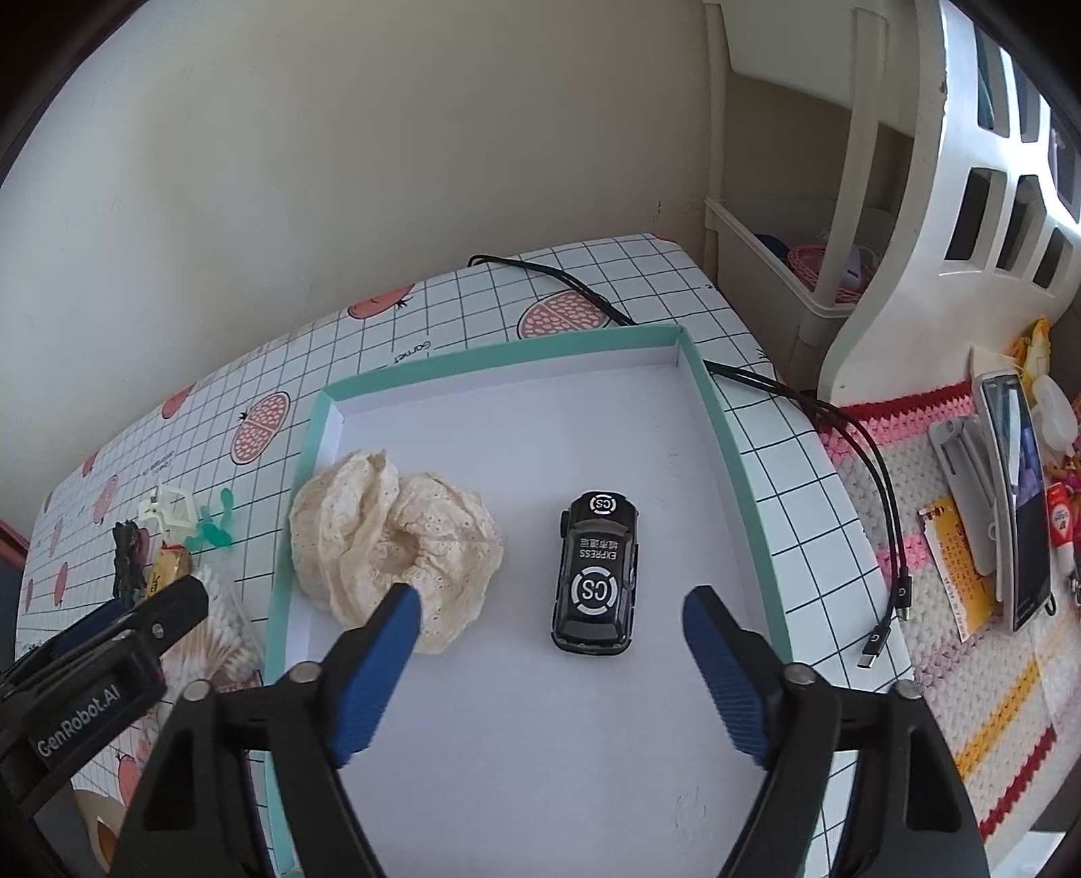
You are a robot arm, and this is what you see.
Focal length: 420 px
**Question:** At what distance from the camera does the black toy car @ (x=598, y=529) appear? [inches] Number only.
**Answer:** 6.7

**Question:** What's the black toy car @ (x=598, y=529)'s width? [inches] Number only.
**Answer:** 1.3

